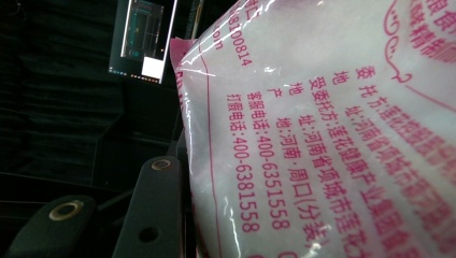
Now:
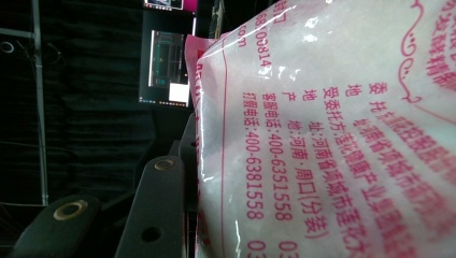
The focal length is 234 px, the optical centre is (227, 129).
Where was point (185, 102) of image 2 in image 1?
[158, 79]
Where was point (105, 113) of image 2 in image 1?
[70, 80]
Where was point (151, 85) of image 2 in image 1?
[123, 56]
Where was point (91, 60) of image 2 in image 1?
[58, 19]
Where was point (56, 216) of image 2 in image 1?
on the gripper
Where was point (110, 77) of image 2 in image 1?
[78, 42]
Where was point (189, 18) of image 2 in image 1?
out of view
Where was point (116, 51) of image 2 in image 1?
[88, 13]
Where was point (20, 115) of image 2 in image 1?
out of view
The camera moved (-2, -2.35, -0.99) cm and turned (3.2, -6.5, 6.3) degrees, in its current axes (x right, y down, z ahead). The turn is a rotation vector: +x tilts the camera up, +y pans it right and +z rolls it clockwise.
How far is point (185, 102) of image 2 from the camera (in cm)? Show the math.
In image 1: (158, 79)
Lens distortion: small
Without the rotation = (158, 79) rotated by (-3.2, 6.5, -6.3) degrees = (182, 100)
Shift in x = 182 − 185 = -3 px, too small to triangulate
Depth ≈ 199.3 cm
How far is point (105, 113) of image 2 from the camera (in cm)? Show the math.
In image 1: (70, 80)
Lens distortion: small
Without the rotation = (70, 80) rotated by (-3.2, 6.5, -6.3) degrees = (104, 111)
Shift in y = 111 − 113 = -2 px, too small to triangulate
Depth ≈ 252.9 cm
